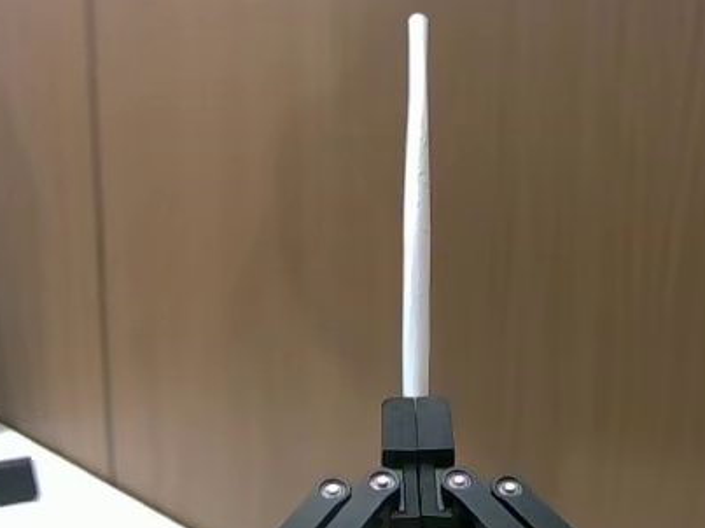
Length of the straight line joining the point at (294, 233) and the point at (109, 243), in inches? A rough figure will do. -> 10 in
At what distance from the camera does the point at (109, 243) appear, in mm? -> 637 mm
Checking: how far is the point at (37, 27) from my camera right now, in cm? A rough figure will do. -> 67 cm
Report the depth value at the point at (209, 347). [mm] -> 559 mm
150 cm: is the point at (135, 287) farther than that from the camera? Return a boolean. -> False
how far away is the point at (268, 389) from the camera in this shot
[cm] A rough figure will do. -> 52 cm
